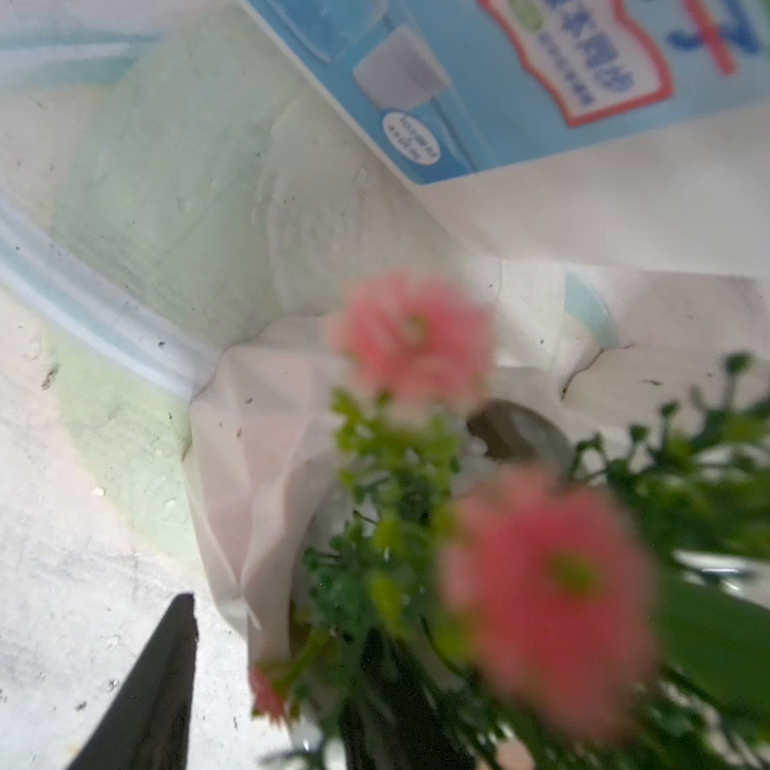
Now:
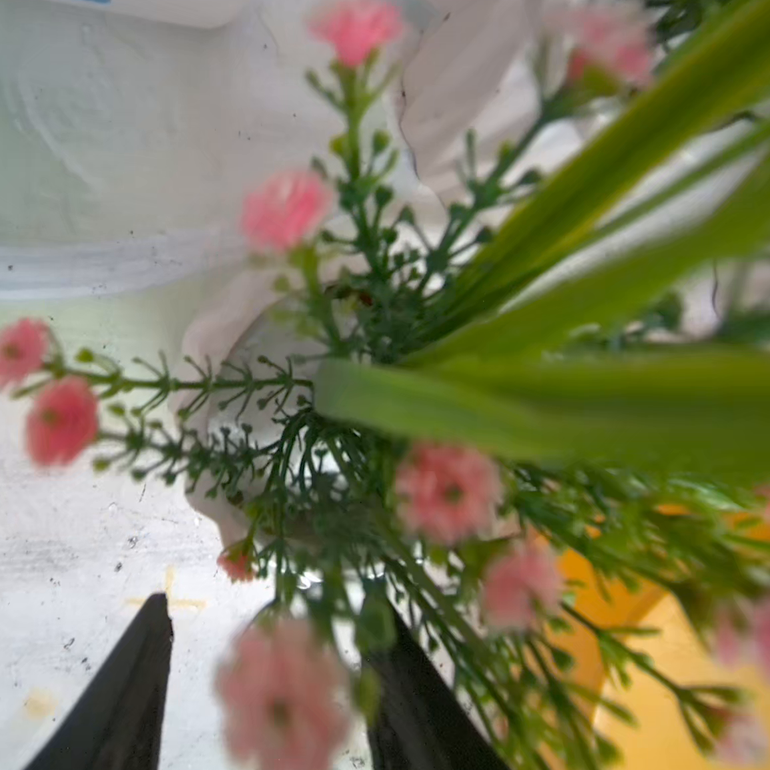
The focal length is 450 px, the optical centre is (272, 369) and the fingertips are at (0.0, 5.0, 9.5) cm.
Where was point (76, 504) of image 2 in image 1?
[77, 620]
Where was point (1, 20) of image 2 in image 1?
[296, 113]
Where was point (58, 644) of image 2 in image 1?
out of view
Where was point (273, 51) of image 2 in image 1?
[495, 293]
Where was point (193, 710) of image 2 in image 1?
out of view
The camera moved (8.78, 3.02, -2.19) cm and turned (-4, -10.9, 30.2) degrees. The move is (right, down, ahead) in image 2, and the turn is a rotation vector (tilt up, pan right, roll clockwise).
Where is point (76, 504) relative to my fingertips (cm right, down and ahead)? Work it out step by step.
Match in image 1: (77, 620)
Lens distortion: small
Corrected for the turn = (77, 620) rotated by (4, 10.9, -30.2) degrees = (304, 612)
Disparity in x = 304 − 76 = 228 px
Pixels from centre = 304 − 272 = 32 px
Depth = (focal length × move right − pixels from centre × move ahead) / disparity = (450 × 8.78 − 32 × (-2.19)) / 228 = (3951 − (-70.08)) / 228 = 4021.08 / 228 = 17.6 cm
Right of the camera ≈ -7.7 cm
Down from the camera ≈ 5.0 cm
Offset = (right, down, depth) − fingertips = (-7.7, 5.0, 17.6) − (0.0, 5.0, 9.5) = (-7.7, 0.0, 8.1) cm
If I closed now, would that point be between the fingertips? no
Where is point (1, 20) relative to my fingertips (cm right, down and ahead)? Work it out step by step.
Match in image 1: (296, 113)
Lens distortion: small
Corrected for the turn = (296, 113) rotated by (4, 10.9, -30.2) degrees = (234, 73)
Disparity in x = 234 − 1 = 233 px
Pixels from centre = 234 − 272 = -38 px
Depth = (focal length × move right − pixels from centre × move ahead) / disparity = (450 × 8.78 − (-38) × (-2.19)) / 233 = (3951 − 83.22) / 233 = 3867.78 / 233 = 16.6 cm
Right of the camera ≈ -10.0 cm
Down from the camera ≈ -12.1 cm
Offset = (right, down, depth) − fingertips = (-10.0, -12.1, 16.6) − (0.0, 5.0, 9.5) = (-10.0, -17.1, 7.1) cm
If I closed now, would that point be between the fingertips? no
